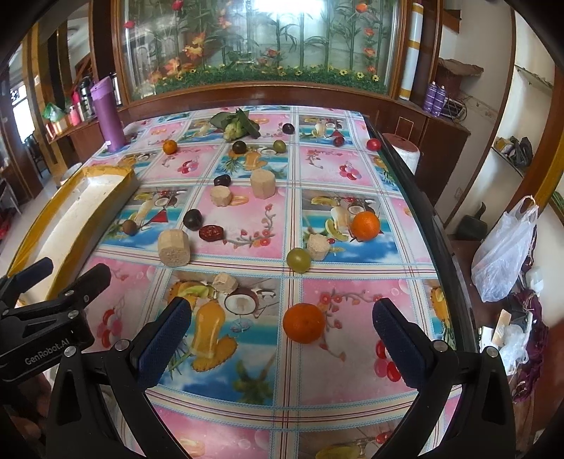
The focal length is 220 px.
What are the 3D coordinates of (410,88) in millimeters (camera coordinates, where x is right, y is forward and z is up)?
(904, 1041, 1025)

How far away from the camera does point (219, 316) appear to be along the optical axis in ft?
0.622

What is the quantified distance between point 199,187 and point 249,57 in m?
1.189

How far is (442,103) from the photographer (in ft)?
2.803

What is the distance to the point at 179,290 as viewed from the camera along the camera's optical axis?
20.5 centimetres

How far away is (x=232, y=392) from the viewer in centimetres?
14.1

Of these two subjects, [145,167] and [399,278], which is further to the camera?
[145,167]

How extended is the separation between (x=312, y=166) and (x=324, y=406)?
34.7cm

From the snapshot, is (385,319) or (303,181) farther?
(303,181)

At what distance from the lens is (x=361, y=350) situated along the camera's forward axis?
0.551 feet

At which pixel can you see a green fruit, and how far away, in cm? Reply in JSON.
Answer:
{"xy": [298, 260], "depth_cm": 21.4}

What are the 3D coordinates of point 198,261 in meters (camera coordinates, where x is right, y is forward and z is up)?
(-0.092, 0.230, -0.029)

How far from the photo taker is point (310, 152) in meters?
0.397

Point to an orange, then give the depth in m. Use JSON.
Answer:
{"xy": [304, 322], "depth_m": 0.162}

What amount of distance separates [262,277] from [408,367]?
6.77 inches

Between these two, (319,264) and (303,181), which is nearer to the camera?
(319,264)

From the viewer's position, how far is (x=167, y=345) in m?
0.076

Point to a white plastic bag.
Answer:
[504,254]

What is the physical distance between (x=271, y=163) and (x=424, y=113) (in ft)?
4.019

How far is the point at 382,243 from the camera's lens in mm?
252
